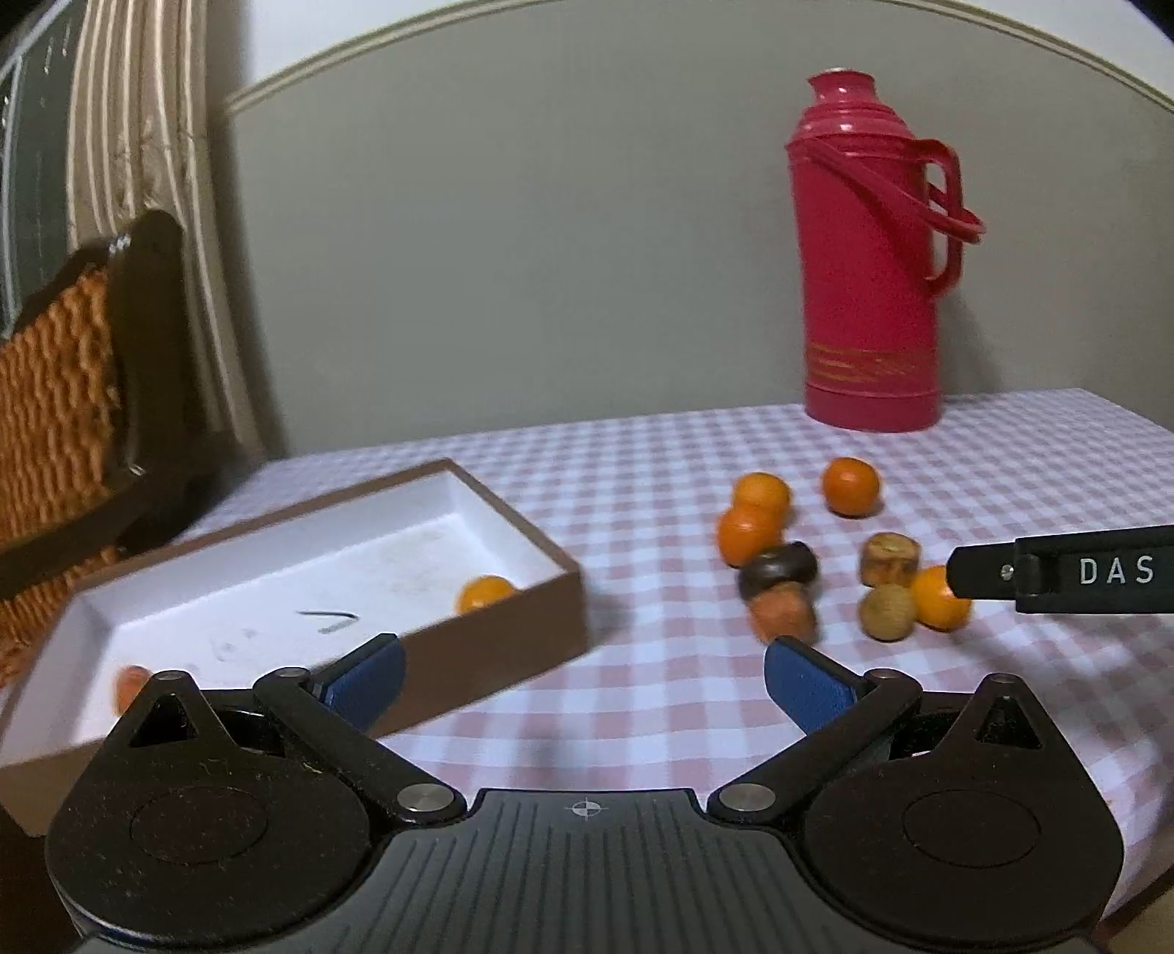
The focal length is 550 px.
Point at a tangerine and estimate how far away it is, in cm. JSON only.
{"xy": [748, 528], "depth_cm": 28.7}
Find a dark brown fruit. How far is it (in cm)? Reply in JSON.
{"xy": [792, 561], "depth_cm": 24.8}
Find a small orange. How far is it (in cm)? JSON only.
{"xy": [943, 610], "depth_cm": 20.9}
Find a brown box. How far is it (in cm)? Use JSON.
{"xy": [389, 551], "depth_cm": 37.1}
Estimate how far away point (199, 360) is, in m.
0.602
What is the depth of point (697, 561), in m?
0.315
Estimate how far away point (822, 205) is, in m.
0.420
